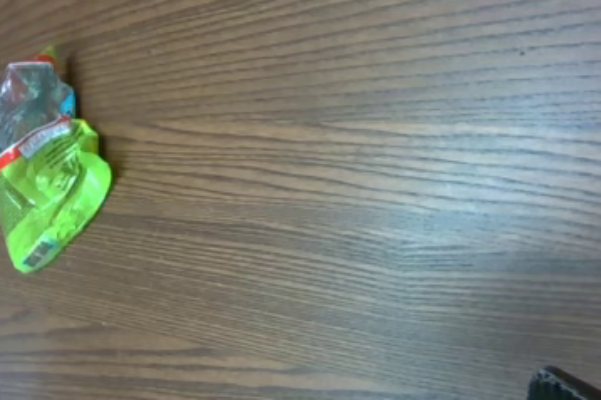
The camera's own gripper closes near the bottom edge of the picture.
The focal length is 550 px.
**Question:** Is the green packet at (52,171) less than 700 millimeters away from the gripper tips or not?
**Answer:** Yep.

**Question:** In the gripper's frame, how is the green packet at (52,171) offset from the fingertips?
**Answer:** Left: 157 millimeters, down: 83 millimeters, forward: 306 millimeters.

